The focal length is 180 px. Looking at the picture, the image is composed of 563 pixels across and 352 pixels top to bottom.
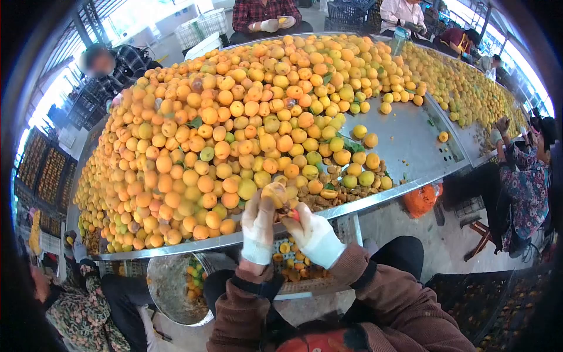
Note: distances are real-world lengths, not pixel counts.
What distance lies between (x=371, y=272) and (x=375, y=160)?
0.314 meters

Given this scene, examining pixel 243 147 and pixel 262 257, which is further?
pixel 243 147

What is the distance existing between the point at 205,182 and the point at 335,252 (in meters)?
0.351

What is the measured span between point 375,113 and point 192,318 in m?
1.041

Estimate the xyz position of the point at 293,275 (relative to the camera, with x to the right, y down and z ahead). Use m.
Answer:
(0.025, 0.388, 0.735)

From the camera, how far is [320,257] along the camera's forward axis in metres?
0.297

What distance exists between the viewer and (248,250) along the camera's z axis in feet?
0.967

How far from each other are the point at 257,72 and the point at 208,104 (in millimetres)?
192

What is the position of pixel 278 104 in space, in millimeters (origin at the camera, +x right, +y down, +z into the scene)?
(-28, -234, 473)

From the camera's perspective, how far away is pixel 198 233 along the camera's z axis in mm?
404

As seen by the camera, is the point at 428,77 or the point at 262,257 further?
the point at 428,77

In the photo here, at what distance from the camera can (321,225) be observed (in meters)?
0.306

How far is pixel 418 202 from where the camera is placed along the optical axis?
732 millimetres

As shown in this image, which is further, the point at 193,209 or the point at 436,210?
the point at 436,210

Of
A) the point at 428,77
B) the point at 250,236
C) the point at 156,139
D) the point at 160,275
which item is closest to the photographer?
the point at 250,236

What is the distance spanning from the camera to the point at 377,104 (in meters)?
0.608

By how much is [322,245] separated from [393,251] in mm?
217

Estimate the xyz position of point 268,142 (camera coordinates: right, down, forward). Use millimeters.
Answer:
(-53, -118, 464)

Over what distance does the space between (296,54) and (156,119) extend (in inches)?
18.59

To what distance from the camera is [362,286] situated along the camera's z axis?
280mm

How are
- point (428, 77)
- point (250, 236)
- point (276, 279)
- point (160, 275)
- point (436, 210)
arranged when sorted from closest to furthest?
point (250, 236)
point (276, 279)
point (160, 275)
point (428, 77)
point (436, 210)

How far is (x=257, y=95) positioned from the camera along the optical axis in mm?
440

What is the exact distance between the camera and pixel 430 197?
0.658 m
